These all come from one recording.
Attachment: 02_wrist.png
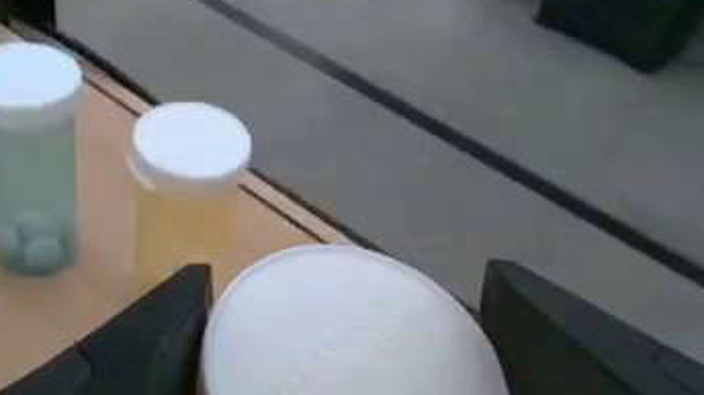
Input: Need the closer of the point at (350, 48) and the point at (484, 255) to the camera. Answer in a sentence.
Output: Comparing the point at (350, 48) with the point at (484, 255), the nearer to the camera is the point at (484, 255).
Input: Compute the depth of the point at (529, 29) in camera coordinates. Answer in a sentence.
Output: In this image, the depth of the point at (529, 29) is roughly 2.53 m.
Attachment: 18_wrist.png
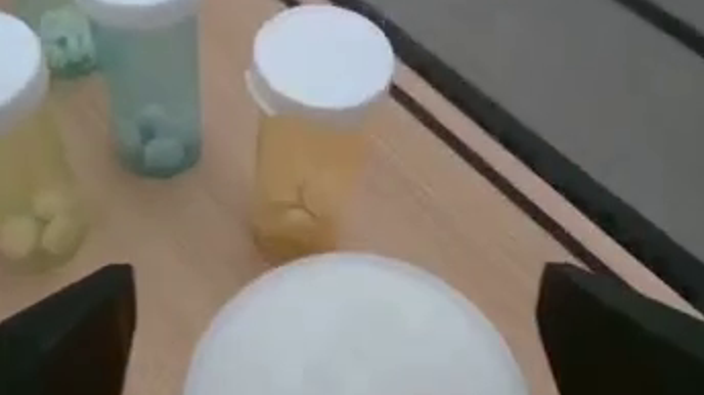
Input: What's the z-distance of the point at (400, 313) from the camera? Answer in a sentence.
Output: The distance from the camera to the point at (400, 313) is 0.09 m.
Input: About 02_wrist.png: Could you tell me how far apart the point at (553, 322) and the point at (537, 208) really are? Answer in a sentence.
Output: distance from the point at (553, 322) to the point at (537, 208) is roughly 1.70 m
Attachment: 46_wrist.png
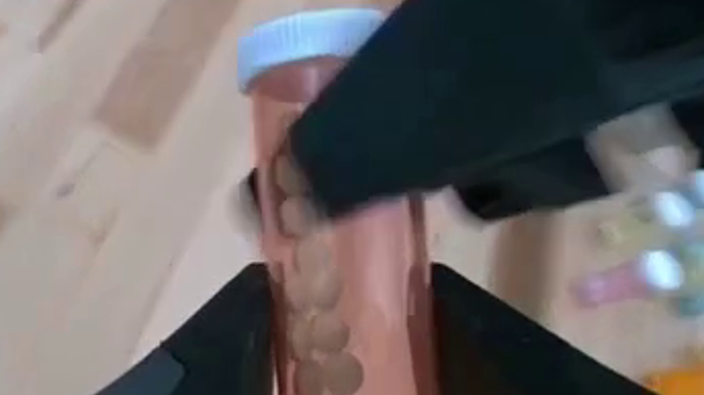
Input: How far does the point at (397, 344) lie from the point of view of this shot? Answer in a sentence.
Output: In camera coordinates, the point at (397, 344) has a depth of 0.09 m.
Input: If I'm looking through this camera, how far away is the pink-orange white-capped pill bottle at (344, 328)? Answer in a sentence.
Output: The distance from the camera to the pink-orange white-capped pill bottle at (344, 328) is 0.09 m.
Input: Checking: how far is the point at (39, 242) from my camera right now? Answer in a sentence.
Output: The scene depth at the point at (39, 242) is 0.36 m.
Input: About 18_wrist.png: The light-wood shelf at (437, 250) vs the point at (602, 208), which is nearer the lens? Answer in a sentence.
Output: Looking at the light-wood shelf at (437, 250) and the point at (602, 208), the camera sits closer to the light-wood shelf at (437, 250).
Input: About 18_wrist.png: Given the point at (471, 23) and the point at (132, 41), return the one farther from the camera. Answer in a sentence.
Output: Of the point at (471, 23) and the point at (132, 41), the one with the larger depth is the point at (471, 23).
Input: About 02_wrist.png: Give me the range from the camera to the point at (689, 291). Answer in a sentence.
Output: The distance between the lens and the point at (689, 291) is 1.62 m.
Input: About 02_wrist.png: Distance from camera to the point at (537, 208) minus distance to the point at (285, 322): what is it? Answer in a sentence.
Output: Relative to the camera, the point at (537, 208) is deeper than the point at (285, 322) by 1.63 m.
